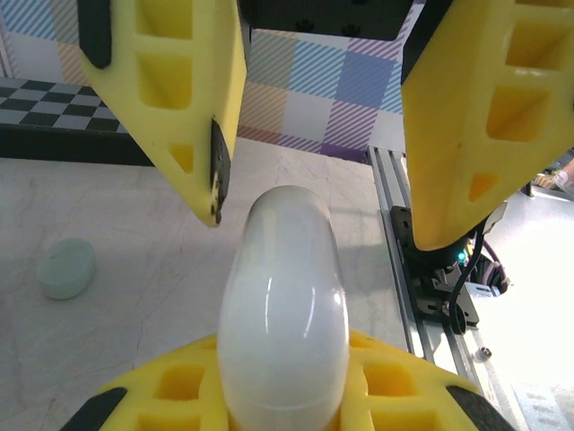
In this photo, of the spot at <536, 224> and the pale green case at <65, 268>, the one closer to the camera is the pale green case at <65, 268>.
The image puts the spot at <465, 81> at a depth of 7.0 cm.
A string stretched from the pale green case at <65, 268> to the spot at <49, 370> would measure 8.6 cm.
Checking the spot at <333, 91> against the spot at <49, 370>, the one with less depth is the spot at <49, 370>.
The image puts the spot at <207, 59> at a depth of 6.5 cm.
